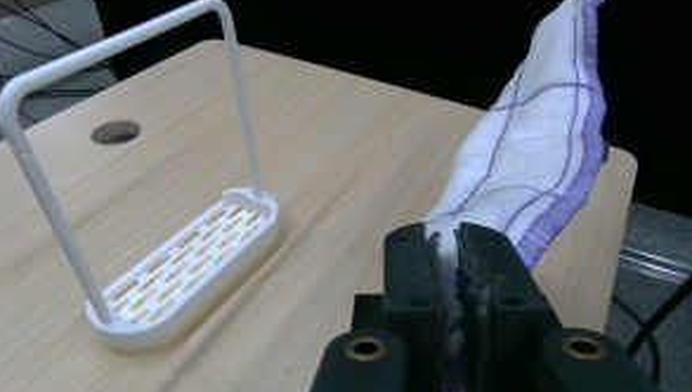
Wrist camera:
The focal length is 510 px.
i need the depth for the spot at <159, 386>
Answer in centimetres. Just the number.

33.8

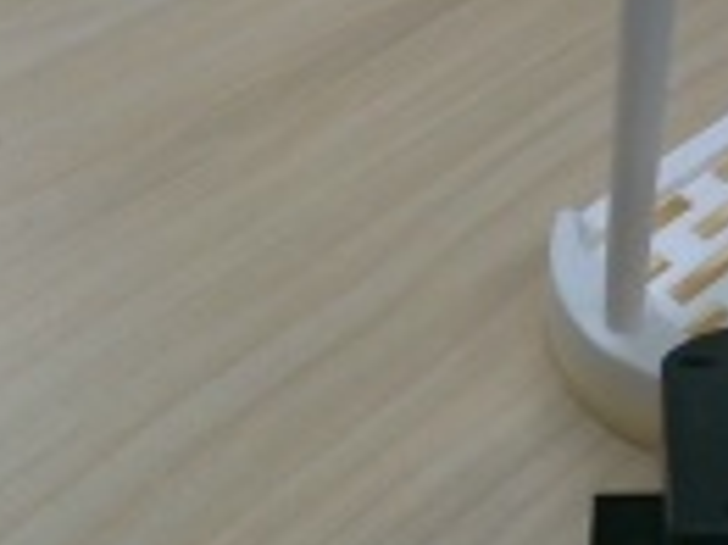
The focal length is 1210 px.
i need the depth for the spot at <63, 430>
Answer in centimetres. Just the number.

25.3

